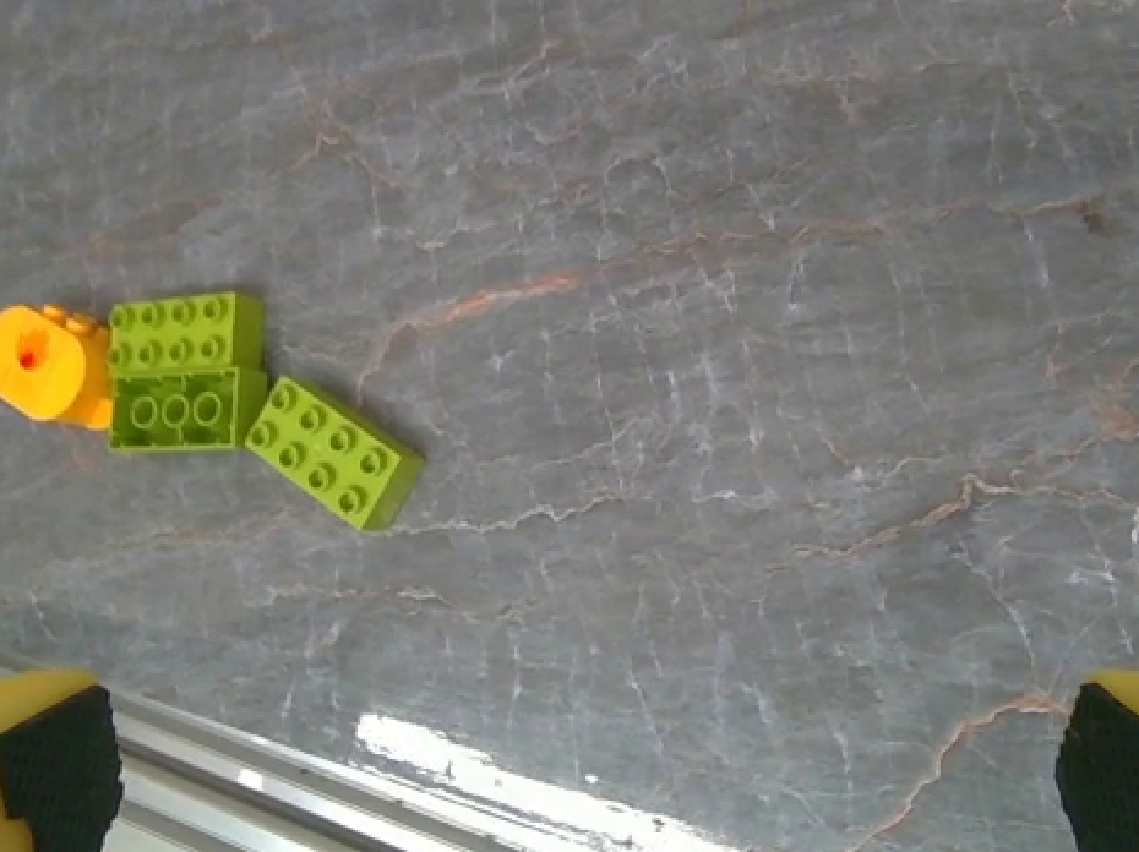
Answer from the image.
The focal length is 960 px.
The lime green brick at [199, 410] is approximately 1.2 inches in width.
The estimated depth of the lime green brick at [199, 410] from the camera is 15.0 inches.
